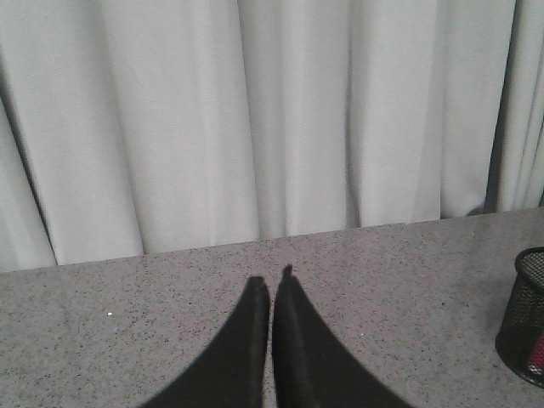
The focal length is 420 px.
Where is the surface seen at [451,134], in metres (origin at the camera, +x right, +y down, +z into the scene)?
(0.270, -0.079, 0.635)

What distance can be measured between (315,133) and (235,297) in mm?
231

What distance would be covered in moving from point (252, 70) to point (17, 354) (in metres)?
0.392

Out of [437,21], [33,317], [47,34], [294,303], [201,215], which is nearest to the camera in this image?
[294,303]

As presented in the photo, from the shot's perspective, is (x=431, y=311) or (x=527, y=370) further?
(x=431, y=311)

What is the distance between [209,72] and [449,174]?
41.5cm

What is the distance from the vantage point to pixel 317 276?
1.699 feet

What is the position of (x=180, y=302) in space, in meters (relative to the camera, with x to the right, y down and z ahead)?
(-0.104, 0.130, 0.476)

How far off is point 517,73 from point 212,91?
43.2cm

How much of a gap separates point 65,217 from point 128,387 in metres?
0.234

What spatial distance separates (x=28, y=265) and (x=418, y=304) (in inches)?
18.85

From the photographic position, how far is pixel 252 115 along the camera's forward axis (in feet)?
1.768

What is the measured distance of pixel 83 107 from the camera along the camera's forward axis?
18.40 inches

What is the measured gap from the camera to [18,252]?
529mm

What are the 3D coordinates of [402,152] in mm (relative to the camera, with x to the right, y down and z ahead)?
(181, -48, 585)

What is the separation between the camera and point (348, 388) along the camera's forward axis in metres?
0.065

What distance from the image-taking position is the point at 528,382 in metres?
0.377

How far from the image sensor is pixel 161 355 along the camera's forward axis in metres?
0.408

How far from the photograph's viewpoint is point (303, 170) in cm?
56.7

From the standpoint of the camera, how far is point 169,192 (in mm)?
566

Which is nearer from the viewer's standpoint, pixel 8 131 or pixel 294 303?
pixel 294 303

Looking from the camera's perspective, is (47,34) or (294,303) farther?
(47,34)

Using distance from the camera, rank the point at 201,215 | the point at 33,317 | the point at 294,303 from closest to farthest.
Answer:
the point at 294,303 → the point at 33,317 → the point at 201,215
